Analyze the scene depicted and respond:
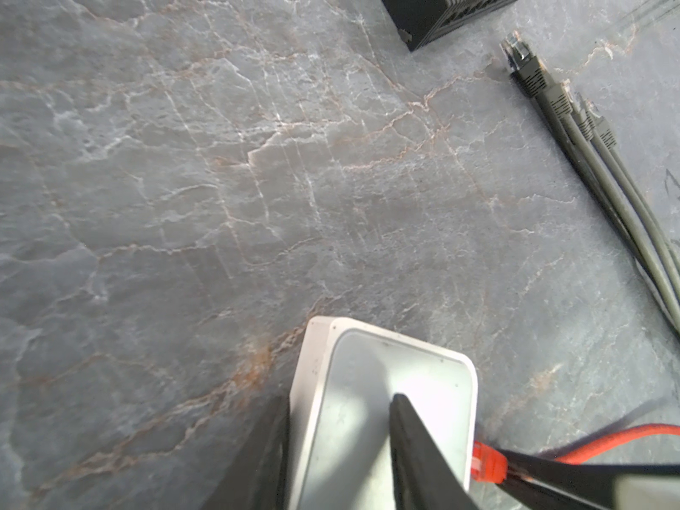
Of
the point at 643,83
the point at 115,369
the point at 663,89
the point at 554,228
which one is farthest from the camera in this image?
the point at 663,89

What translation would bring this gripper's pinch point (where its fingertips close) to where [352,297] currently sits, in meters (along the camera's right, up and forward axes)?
(0.008, 0.033, 0.029)

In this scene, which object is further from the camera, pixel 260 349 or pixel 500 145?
pixel 500 145

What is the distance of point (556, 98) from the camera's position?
207 mm

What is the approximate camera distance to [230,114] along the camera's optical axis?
11.2cm

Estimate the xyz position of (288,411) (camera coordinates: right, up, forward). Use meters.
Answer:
(-0.016, -0.045, 0.089)

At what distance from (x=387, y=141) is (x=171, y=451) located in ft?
0.476

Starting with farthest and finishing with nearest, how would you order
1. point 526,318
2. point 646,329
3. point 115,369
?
1. point 646,329
2. point 526,318
3. point 115,369

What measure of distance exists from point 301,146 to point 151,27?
0.066 meters

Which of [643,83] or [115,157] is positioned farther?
[643,83]

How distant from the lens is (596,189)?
0.739 feet

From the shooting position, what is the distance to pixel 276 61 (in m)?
0.123

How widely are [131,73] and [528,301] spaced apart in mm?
218

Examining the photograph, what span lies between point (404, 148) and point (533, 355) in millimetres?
134

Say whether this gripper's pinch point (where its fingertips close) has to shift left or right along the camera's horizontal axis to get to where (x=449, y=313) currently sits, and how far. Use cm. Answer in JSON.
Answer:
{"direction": "right", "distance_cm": 5.8}

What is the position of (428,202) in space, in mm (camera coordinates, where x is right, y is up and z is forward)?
(46, 26, 151)

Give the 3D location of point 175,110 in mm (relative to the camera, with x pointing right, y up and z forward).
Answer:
(-60, 49, 103)

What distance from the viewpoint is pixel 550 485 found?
4.62 inches

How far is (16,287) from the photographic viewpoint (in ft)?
0.256

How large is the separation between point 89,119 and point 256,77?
0.061 metres

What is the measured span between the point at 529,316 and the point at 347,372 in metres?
0.137

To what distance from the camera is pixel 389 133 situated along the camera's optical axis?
14.6cm

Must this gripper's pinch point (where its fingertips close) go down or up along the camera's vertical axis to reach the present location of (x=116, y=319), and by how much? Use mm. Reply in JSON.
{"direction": "up", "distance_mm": 31}

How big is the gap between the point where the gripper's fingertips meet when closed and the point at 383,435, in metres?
0.019

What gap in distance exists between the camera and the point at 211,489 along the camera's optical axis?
0.301ft

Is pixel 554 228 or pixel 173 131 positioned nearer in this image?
pixel 173 131

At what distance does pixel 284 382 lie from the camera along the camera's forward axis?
106 millimetres
